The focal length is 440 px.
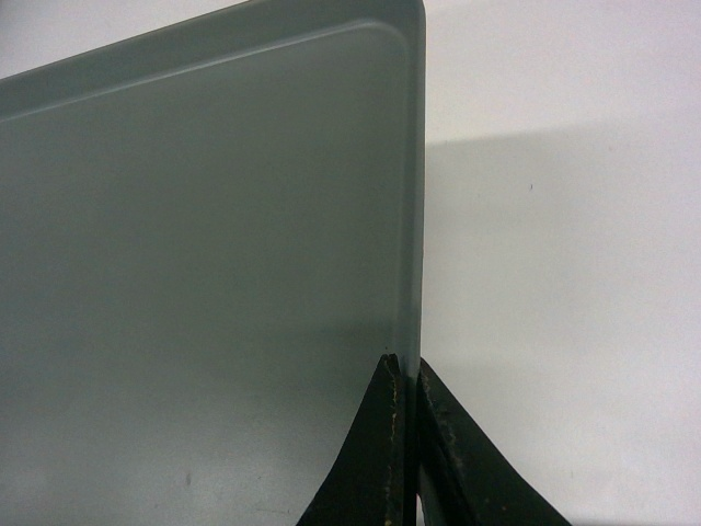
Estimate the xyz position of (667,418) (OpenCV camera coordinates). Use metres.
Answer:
(0.138, 0.066, 0.196)

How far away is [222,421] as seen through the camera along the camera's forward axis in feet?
0.38

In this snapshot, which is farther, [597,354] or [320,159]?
[597,354]

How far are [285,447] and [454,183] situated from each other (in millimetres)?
213

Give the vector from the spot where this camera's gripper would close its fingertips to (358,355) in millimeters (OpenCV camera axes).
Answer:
(-9, -1, 12)

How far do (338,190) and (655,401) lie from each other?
0.18 m

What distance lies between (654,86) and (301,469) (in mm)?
305

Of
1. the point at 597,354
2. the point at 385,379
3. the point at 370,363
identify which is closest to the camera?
the point at 385,379

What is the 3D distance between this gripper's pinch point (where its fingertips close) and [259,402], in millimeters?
40

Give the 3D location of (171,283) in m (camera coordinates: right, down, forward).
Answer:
(-0.061, 0.004, 0.143)

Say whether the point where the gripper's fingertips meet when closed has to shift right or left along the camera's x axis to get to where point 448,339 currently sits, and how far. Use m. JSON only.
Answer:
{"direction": "right", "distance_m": 0.040}

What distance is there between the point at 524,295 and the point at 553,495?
98 mm

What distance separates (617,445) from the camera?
19.6 cm

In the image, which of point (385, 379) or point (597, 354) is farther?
point (597, 354)

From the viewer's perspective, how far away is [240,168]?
15.6 cm

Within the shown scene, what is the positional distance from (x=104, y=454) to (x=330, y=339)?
7.6 cm

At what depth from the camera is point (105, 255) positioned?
0.16 metres

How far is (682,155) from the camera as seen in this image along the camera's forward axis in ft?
0.81

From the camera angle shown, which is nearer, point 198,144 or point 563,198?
point 198,144

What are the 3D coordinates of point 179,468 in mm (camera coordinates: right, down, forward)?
(-48, 53, 116)

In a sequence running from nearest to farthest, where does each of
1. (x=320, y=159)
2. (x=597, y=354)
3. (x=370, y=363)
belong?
(x=370, y=363) → (x=320, y=159) → (x=597, y=354)

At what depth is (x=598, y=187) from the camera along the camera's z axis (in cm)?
25.3

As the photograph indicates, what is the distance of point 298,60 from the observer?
17.1 cm

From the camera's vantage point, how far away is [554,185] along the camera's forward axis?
0.26 meters

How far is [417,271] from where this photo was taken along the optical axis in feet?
0.39

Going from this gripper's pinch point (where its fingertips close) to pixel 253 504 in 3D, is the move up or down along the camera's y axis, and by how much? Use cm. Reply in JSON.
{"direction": "down", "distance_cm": 3.4}

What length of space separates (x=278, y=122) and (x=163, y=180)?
0.05 m
